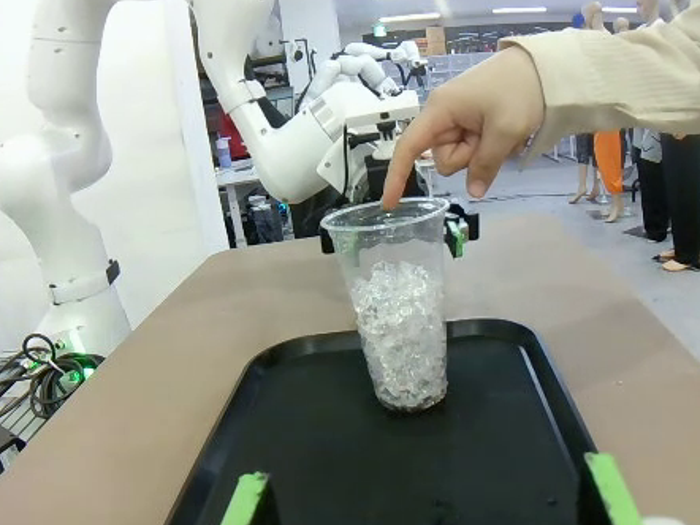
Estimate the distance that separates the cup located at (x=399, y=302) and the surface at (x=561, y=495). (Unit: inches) That's roughly 6.3 inches.
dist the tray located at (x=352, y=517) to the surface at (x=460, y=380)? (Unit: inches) Approximately 6.3 inches.
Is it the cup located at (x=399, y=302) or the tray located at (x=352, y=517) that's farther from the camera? It's the cup.
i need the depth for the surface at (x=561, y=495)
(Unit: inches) About 11.2 inches from the camera.
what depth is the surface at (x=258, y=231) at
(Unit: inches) Looks like 136.7 inches.
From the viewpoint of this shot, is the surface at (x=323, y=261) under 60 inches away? Yes
